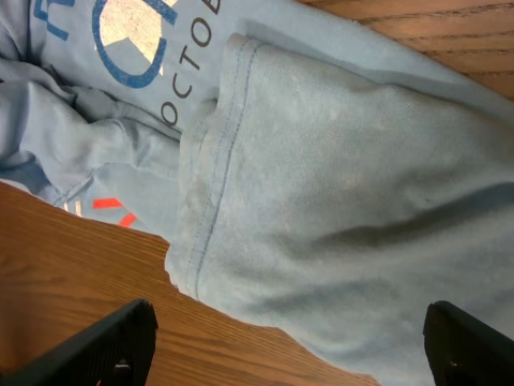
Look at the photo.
depth to the pale blue cloth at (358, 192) = 18.2 centimeters
left/right shift for the pale blue cloth = right: 3.5 centimeters
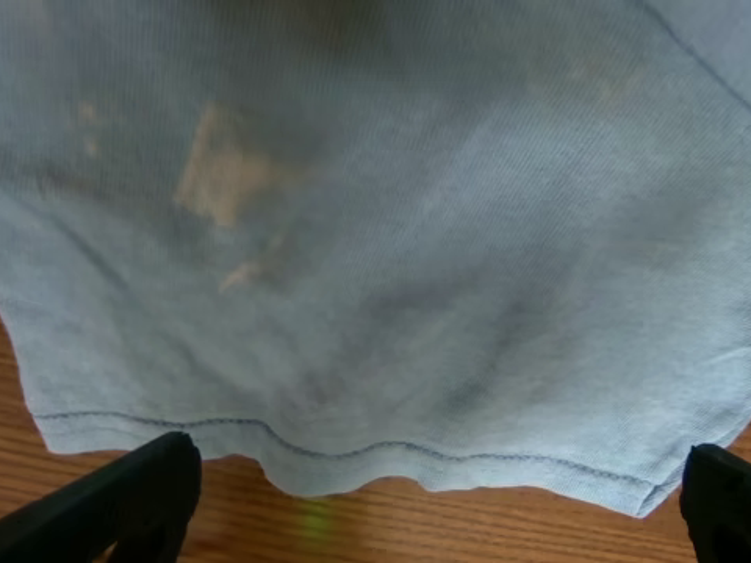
depth to the light blue T-shirt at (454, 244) = 11.8 centimeters
left/right shift for the light blue T-shirt = right: 0.3 centimeters
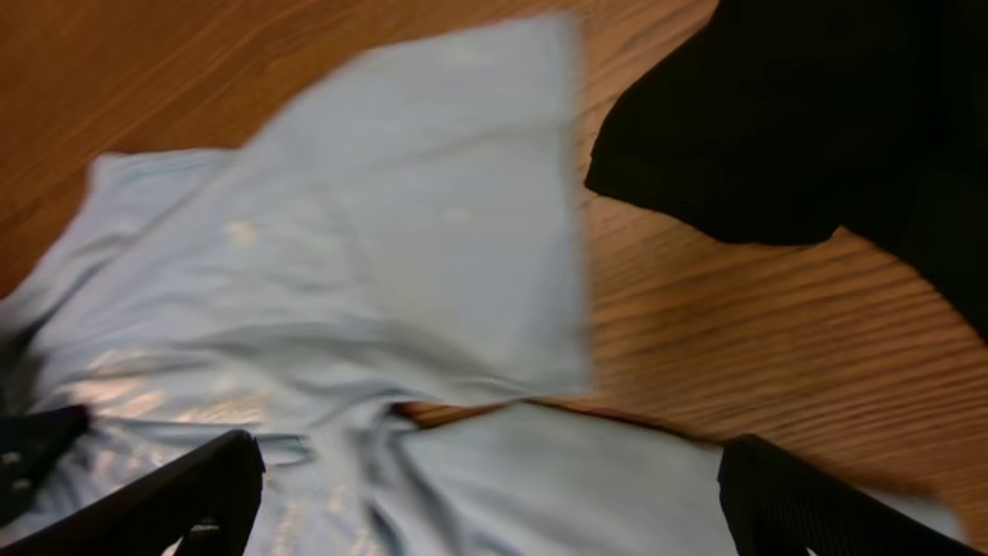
depth to the black garment at (800, 128) = 21.5 centimeters
left/right shift for the black garment at (800, 128) = right: 13.4 centimeters
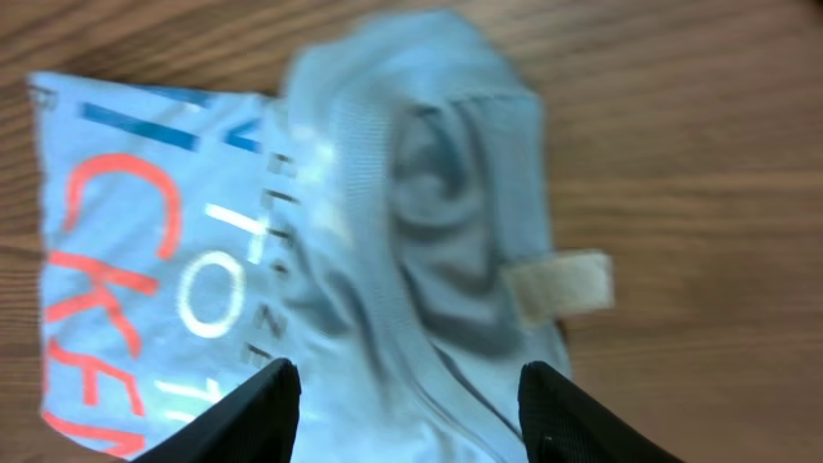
depth to the white tag = 20.1 centimeters
left/right shift for the white tag = right: 7.4 centimeters
